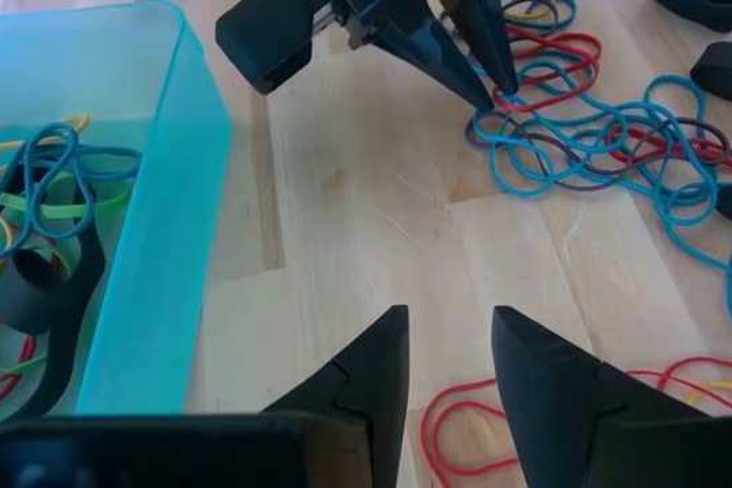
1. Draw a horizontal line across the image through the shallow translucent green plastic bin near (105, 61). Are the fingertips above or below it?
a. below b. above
a.
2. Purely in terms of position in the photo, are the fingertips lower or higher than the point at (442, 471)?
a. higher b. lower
a.
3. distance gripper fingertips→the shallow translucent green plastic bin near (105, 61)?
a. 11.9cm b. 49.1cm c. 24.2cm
c.
